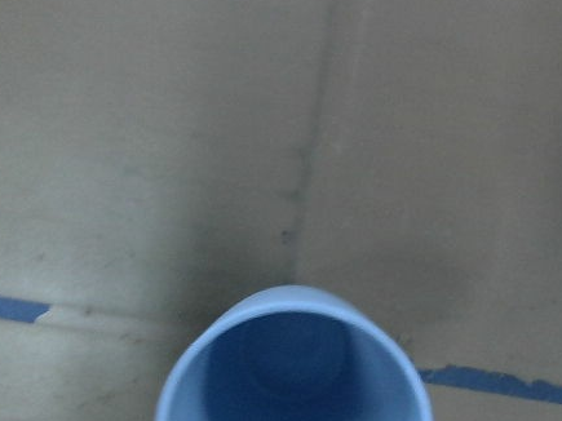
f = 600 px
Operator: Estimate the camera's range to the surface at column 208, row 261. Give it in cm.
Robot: Roughly 27.2 centimeters from the viewpoint.
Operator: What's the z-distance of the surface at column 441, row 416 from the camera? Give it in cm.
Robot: Approximately 27.1 centimeters.
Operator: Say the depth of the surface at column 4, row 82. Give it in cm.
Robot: It's roughly 27.2 centimeters from the lens.
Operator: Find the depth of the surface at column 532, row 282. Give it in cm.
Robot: The camera is 26.8 centimeters from the surface at column 532, row 282.
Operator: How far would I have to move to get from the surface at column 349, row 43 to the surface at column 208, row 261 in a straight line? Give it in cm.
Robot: Straight line: 11.6 centimeters.
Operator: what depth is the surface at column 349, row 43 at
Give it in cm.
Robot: About 26.7 centimeters from the camera.
